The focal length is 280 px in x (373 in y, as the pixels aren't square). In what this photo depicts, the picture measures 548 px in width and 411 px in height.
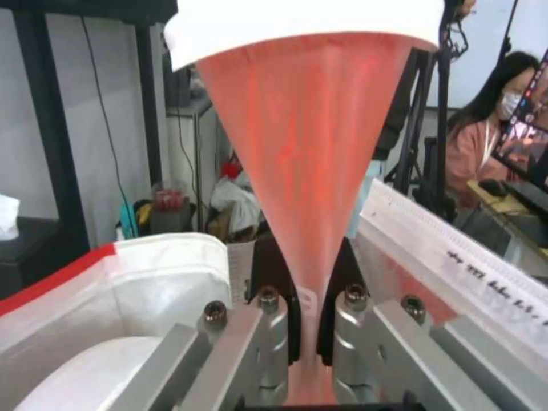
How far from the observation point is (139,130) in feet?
3.832

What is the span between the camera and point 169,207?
3.692 feet

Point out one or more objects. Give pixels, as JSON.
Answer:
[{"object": "cup", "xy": [302, 149]}]

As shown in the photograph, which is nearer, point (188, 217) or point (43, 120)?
point (43, 120)

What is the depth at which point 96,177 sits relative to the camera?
0.933 m

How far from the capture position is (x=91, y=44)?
2.816 ft

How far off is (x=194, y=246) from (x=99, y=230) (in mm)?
908

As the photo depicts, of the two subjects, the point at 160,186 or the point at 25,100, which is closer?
the point at 25,100

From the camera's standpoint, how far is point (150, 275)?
228 millimetres

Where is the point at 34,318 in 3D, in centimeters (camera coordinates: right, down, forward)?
(-15.7, 5.5, 17.9)

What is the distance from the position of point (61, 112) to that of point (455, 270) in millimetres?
826

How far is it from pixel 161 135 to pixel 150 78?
30.3 cm

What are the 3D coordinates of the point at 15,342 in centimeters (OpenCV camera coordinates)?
(-16.1, 6.3, 17.0)

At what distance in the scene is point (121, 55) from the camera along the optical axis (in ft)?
3.306

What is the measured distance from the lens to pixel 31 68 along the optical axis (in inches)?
23.60

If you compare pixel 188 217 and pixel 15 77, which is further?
pixel 188 217

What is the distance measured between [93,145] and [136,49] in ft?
1.251

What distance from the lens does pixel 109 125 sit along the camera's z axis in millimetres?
977
